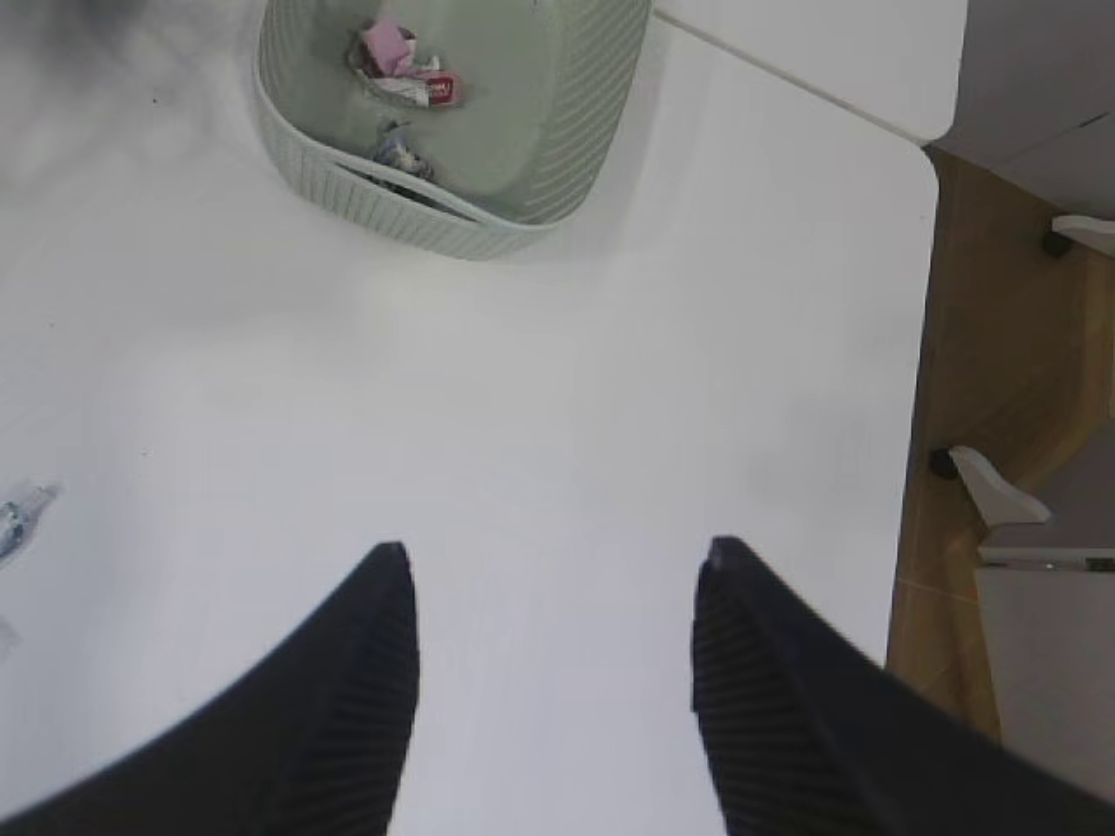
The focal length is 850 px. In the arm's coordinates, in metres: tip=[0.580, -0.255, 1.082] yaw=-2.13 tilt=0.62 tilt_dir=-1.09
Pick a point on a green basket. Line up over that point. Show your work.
Green basket: at (547, 65)
Spot straight below the gripper: (326, 499)
Gap right in the image ~ 0.119 m
Gap up in the image ~ 0.237 m
Image right, in the arm's axes = (cos(yaw), sin(yaw)) = (cos(-2.13), sin(-2.13)) = (-0.531, -0.848)
Image up, in the arm's axes = (-sin(yaw), cos(yaw)) = (0.848, -0.531)
Move = gap right * image right + gap up * image up = 0.119 * (-0.531, -0.848) + 0.237 * (0.848, -0.531) = (0.138, -0.227) m
New position = tip + move = (0.580, -0.255) + (0.138, -0.227) = (0.718, -0.482) m
Distance to move = sqrt(0.138**2 + (-0.227)**2) = 0.266 m
Lined up already (within 0.02 m)? 0.266 >= 0.02, so no
